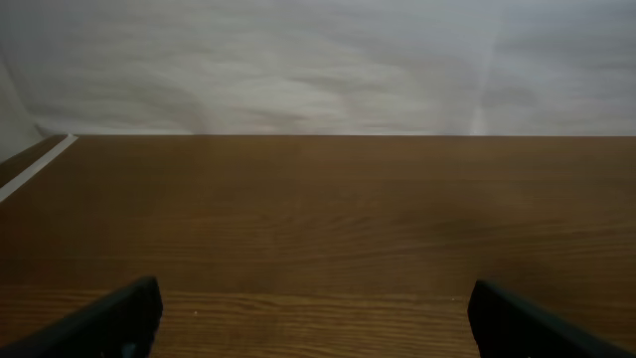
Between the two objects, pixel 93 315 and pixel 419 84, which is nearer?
pixel 93 315

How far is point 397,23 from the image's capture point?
1.735ft

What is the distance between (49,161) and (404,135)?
2.135 ft

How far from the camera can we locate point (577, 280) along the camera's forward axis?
31.4 cm

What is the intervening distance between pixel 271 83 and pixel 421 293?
17.25 inches

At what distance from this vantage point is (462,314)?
0.285 m

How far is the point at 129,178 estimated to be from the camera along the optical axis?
0.508 metres

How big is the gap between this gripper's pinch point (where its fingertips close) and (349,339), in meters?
0.200

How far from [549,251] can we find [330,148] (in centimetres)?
35.2

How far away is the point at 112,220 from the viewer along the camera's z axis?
415 mm

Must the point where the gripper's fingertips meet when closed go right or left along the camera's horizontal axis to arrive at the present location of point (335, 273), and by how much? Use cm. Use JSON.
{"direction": "right", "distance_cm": 2.5}

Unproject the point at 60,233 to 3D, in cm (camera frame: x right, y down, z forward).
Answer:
(-30.9, 6.6, 39.3)

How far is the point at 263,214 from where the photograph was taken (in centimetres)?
42.0

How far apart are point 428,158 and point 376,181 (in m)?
0.125

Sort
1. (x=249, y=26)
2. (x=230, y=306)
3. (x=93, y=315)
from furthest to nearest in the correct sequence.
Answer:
(x=249, y=26) → (x=230, y=306) → (x=93, y=315)

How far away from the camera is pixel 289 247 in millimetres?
366

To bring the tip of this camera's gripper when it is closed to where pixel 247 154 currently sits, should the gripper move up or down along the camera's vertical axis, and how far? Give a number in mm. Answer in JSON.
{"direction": "up", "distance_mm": 80}

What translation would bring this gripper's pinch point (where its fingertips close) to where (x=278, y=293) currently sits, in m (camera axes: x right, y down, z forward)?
(-0.031, 0.074, 0.214)

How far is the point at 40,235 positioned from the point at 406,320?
0.435 m

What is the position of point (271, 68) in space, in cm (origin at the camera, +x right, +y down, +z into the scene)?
(-7.0, -19.9, 57.4)

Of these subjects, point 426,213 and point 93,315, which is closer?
point 93,315

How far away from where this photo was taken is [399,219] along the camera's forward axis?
1.330 ft

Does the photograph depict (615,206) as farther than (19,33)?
No

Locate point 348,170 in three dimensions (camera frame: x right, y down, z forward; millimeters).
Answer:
(59, -15, 513)

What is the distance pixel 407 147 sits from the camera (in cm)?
58.2

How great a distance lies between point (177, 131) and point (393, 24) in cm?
44.8

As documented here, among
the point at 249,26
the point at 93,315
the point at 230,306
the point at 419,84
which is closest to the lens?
the point at 93,315
